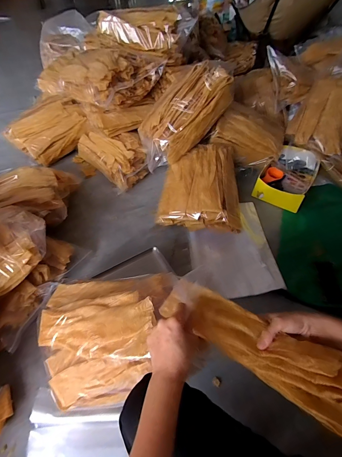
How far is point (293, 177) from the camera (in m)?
1.18
